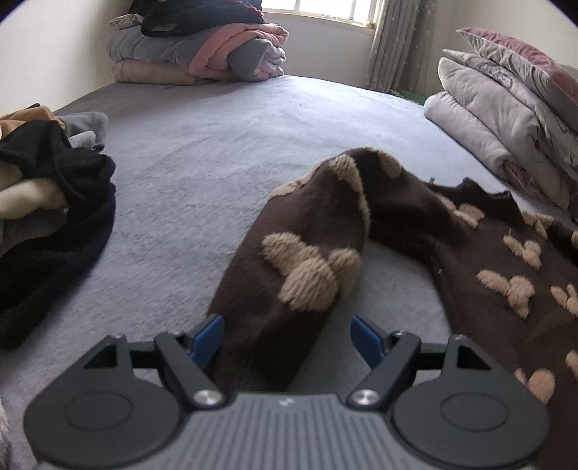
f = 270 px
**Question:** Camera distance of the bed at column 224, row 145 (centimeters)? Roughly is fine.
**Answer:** 40 cm

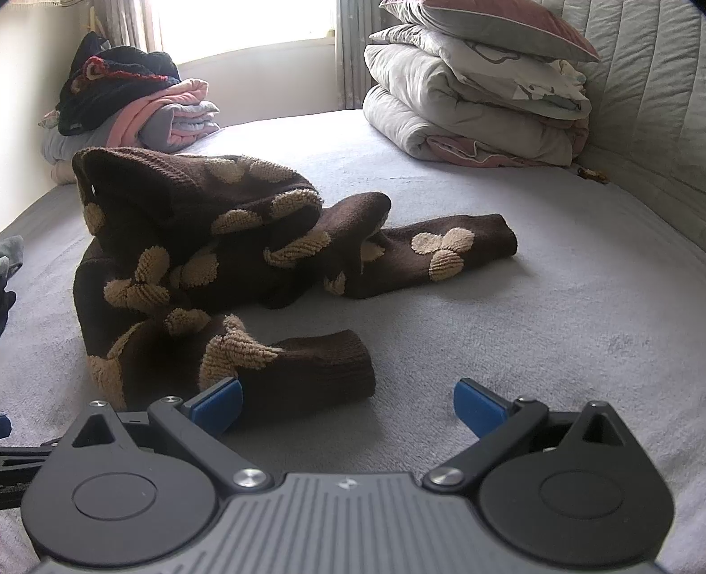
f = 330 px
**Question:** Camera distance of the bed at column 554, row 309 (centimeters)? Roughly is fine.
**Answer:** 29 cm

